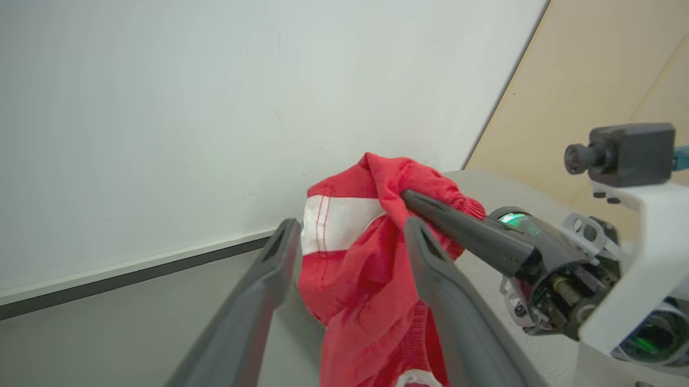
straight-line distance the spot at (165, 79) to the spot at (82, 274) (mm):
437
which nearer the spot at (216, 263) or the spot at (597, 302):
spot at (597, 302)
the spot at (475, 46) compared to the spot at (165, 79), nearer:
spot at (165, 79)
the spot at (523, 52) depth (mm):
1377
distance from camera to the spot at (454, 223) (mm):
166
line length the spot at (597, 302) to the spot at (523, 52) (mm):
1747
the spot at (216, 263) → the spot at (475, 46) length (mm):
1268
